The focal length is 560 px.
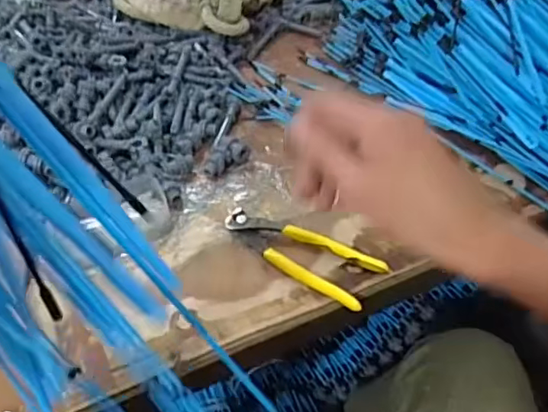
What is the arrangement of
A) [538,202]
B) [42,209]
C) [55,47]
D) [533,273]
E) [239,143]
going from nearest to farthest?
[42,209] < [533,273] < [538,202] < [239,143] < [55,47]

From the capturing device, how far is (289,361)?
1.018 meters

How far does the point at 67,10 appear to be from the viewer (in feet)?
2.951

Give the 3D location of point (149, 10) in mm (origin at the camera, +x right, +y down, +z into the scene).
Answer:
(-195, -308, 881)

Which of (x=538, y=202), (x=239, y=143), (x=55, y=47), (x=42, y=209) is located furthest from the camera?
(x=55, y=47)

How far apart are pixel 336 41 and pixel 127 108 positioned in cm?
31.1

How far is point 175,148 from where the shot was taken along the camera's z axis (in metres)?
0.673

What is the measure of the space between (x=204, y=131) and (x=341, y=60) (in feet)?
0.763

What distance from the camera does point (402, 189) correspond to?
30.7 cm

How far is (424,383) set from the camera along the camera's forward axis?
22.57 inches

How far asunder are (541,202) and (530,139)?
2.91 inches

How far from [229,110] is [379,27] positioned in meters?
0.229

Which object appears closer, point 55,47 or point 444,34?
point 444,34

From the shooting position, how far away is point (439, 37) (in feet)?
2.237

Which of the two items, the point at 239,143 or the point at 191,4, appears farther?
the point at 191,4

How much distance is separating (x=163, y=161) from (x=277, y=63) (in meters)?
0.274

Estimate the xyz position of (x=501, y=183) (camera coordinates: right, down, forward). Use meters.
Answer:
(0.244, -0.025, 0.601)

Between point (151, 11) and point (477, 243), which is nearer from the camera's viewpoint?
point (477, 243)

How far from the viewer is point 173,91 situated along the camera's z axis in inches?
29.13

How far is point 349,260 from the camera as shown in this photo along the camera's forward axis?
1.764 ft

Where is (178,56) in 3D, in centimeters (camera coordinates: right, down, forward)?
(-13.3, -20.8, 77.9)

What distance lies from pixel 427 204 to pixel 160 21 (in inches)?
26.91

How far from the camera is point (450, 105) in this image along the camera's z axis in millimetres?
663
